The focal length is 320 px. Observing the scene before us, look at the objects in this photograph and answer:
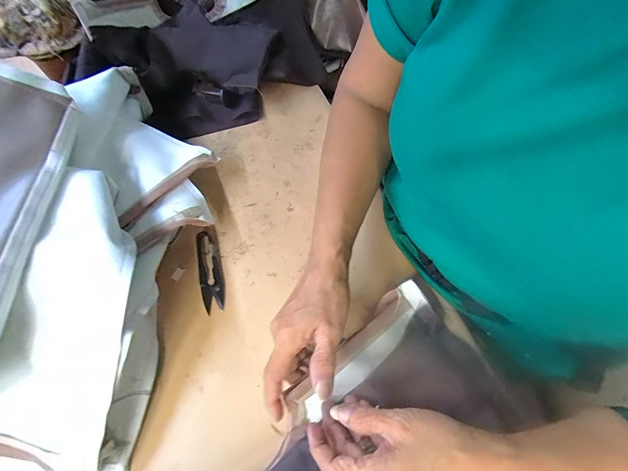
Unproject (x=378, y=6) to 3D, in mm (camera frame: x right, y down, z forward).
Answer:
(50, -178, 251)

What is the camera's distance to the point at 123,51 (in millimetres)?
487

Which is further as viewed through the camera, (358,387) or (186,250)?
(186,250)

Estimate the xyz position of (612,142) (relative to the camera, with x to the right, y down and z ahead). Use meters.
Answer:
(0.138, -0.043, 0.149)

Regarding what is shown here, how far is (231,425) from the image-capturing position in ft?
0.970

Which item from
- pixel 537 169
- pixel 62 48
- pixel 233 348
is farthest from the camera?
pixel 62 48

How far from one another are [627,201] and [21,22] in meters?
0.745

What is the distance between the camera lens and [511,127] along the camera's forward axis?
0.180m

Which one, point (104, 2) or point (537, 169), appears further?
point (104, 2)

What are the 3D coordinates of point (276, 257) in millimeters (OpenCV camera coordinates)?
(-43, 25, 374)

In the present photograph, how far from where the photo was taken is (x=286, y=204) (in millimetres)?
408

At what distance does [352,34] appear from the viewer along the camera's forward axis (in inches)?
46.48

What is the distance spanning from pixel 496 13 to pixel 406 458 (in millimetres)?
263

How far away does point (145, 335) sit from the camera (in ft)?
1.026

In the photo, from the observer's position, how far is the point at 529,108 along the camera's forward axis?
170 mm

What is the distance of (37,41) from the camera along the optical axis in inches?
19.72

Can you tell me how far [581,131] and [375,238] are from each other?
10.85 inches

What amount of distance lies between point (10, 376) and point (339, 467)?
28.9cm

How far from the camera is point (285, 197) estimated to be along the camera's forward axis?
41.4 centimetres

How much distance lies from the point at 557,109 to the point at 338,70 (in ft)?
3.821

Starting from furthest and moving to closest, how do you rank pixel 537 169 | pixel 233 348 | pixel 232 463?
1. pixel 233 348
2. pixel 232 463
3. pixel 537 169

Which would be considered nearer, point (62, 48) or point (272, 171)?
point (272, 171)

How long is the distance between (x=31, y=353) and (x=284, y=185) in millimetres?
304
